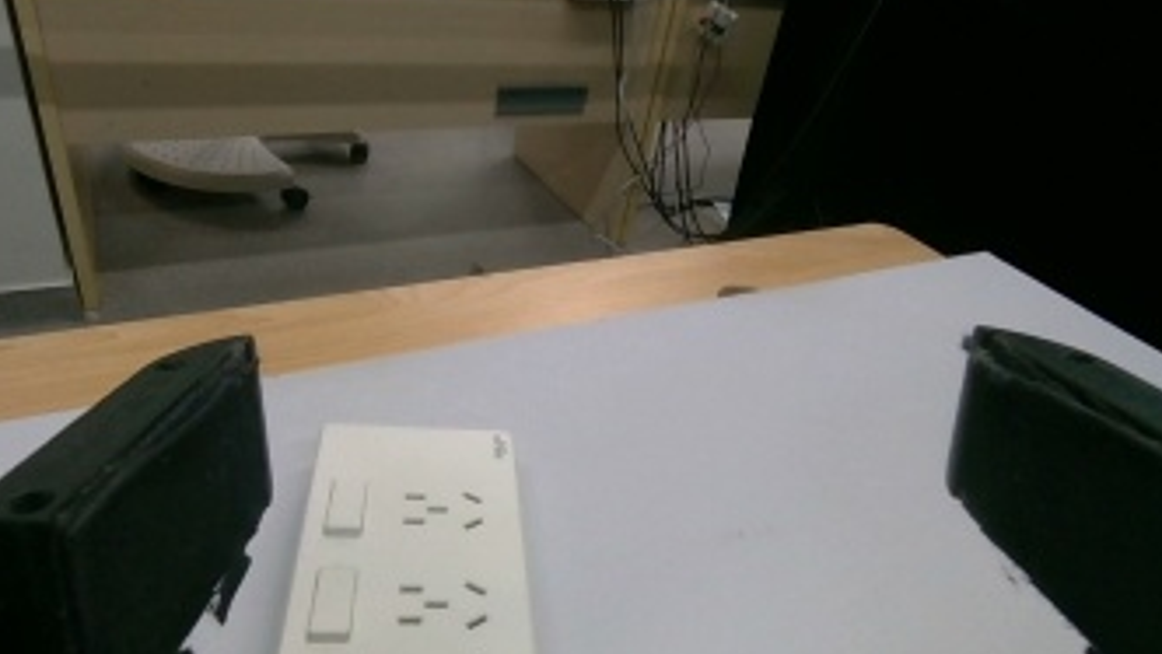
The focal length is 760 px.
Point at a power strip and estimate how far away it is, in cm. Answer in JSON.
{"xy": [411, 596], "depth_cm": 26.6}
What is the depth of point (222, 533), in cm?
8.0
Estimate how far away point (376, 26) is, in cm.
136.5
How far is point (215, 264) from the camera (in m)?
1.60
